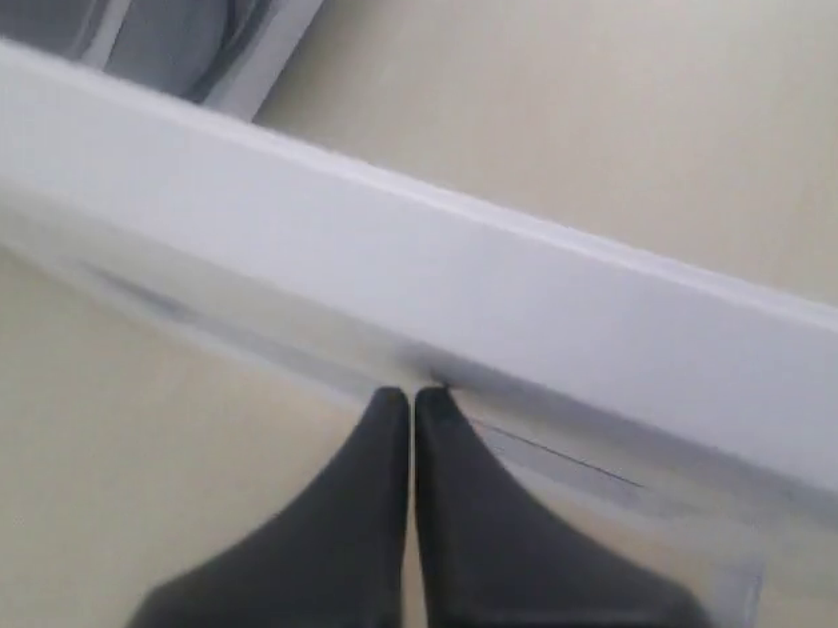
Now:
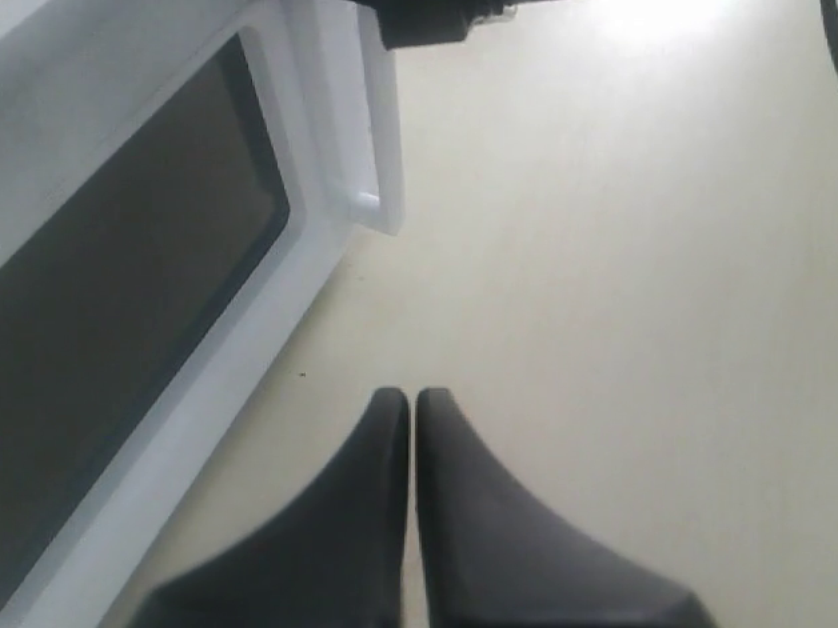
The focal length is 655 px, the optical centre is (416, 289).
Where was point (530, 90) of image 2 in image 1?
out of view
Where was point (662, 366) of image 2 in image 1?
[731, 27]
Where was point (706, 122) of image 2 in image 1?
out of view
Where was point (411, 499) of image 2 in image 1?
on the gripper
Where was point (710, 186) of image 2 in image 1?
out of view
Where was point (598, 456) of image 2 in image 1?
[659, 105]
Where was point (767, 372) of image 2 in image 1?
[834, 27]
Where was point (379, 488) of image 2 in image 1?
on the gripper
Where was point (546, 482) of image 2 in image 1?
[610, 127]
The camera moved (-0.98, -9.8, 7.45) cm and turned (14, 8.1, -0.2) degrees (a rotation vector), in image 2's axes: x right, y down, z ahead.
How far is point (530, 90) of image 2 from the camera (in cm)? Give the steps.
In image 1: out of view, so can't triangulate
Depth: about 52.4 cm
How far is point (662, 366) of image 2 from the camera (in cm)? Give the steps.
In image 1: (731, 27)
Lens distortion: small
With the camera's turn undone = (731, 27) rotated by (-14, -8.1, 0.2) degrees = (609, 209)
Parallax in y = 209 - 366 = -157 px
Pixels from centre = 209 - 289 = -80 px
Depth = (focal length * move down - pixels from centre * move ahead) / parallax = (655 * (-9.8) - (-80) * 7.45) / (-157) = (-6419 - (-596)) / (-157) = -5823 / (-157) = 37.1 cm
